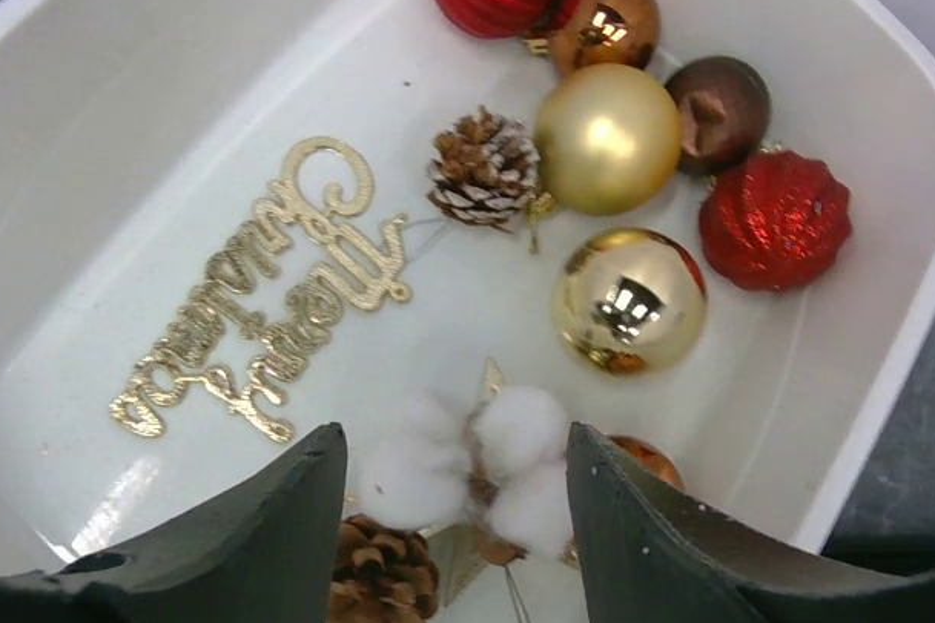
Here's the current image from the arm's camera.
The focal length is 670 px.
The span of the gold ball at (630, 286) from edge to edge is 0.053 metres.
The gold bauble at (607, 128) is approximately 0.054 metres in width.
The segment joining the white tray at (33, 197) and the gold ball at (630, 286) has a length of 0.204 metres.
